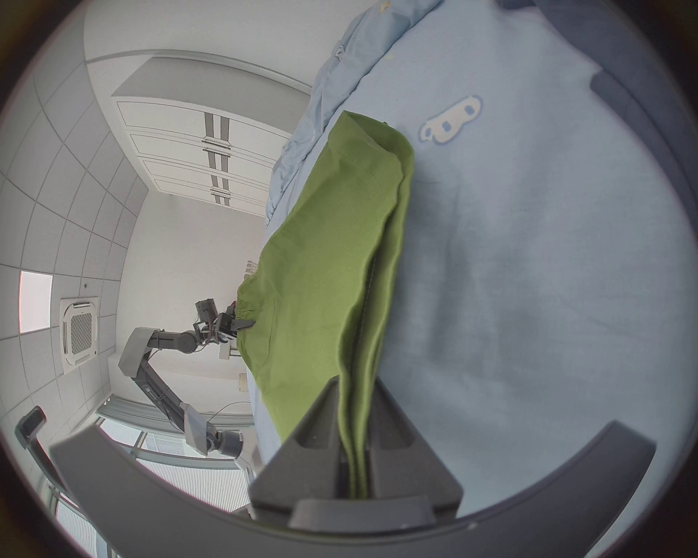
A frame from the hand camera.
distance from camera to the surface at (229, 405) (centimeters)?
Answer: 257.9 cm
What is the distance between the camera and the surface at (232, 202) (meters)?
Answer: 2.037 m
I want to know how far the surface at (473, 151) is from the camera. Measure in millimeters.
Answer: 80 mm
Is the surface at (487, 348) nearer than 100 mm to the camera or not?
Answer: yes
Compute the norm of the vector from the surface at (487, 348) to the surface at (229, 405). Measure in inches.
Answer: 155.2 in
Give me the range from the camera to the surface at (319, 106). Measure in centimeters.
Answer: 39.0 cm
